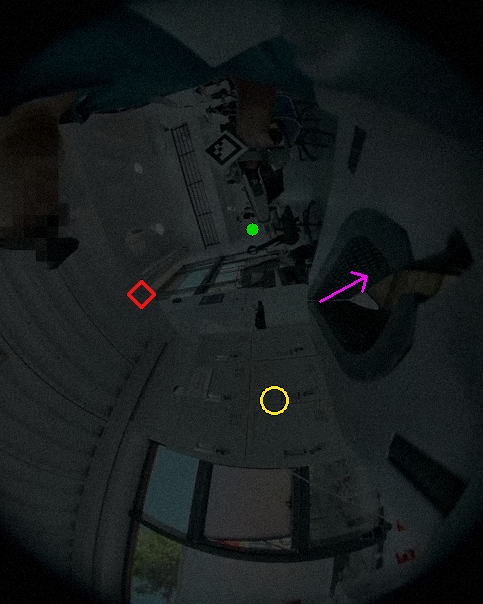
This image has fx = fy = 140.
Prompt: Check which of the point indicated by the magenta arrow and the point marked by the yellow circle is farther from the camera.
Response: the point marked by the yellow circle

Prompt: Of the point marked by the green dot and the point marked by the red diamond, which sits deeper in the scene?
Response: the point marked by the green dot

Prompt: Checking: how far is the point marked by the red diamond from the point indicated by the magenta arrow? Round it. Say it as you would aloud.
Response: two hundred twelve centimetres

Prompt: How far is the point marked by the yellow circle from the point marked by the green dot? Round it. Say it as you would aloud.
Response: six hundred ninety-one centimetres

